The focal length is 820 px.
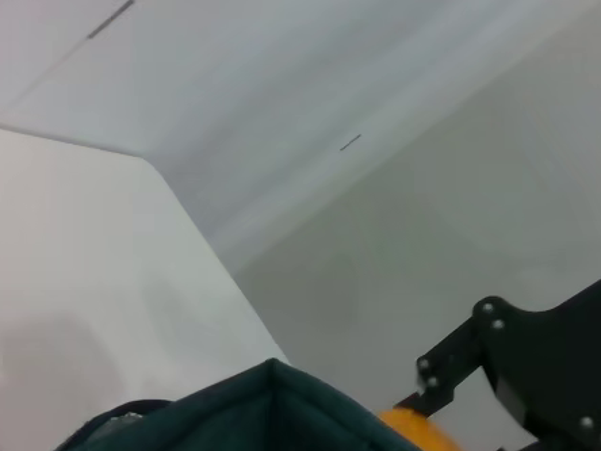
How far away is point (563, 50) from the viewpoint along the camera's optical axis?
149.4 centimetres

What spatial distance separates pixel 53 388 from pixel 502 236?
1179mm

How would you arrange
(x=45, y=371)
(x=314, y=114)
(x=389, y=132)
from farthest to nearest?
(x=389, y=132) > (x=314, y=114) > (x=45, y=371)

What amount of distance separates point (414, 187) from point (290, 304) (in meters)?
0.344

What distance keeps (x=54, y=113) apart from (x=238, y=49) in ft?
0.577

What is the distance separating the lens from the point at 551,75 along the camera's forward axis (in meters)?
1.503

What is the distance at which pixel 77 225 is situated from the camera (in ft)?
2.156

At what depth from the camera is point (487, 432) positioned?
1565mm

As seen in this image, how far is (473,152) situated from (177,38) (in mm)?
975

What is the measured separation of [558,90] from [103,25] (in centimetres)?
109.7

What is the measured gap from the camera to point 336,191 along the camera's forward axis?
1576mm

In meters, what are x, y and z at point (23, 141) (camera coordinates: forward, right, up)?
(0.665, -0.216, 0.065)

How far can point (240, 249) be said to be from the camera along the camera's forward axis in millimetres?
1505

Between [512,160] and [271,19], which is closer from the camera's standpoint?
[271,19]

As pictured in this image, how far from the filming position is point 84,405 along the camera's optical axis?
516 mm

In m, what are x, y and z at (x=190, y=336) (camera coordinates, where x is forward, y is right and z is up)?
(0.700, -0.093, -0.094)

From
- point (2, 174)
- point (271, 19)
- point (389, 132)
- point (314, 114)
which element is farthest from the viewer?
point (389, 132)

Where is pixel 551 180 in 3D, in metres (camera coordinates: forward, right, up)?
(1.522, 0.467, 0.083)

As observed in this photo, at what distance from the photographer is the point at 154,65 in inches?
27.37

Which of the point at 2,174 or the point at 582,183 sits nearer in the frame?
the point at 2,174

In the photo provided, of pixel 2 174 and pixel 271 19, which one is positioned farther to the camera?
pixel 271 19

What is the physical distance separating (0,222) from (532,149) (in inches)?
45.49

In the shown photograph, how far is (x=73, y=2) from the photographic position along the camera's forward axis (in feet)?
1.808
